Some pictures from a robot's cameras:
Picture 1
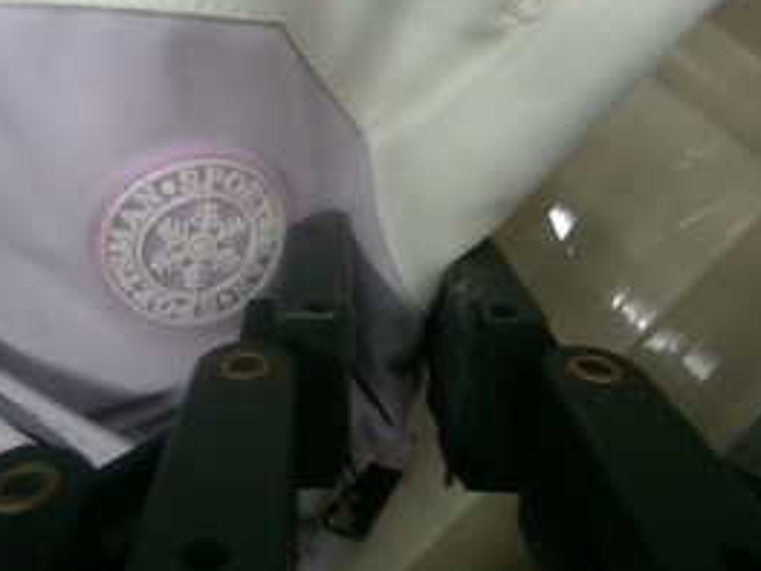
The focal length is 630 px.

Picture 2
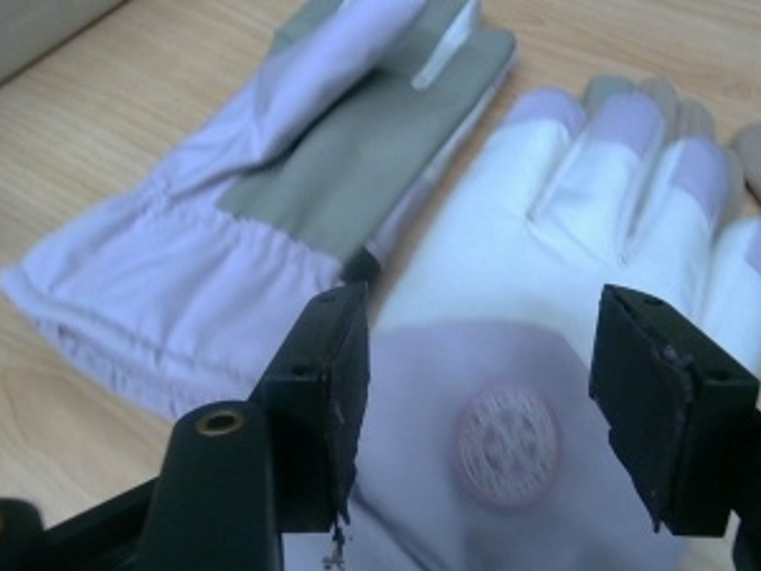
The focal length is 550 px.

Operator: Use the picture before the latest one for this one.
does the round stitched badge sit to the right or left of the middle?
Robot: left
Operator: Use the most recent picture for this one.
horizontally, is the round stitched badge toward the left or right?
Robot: right
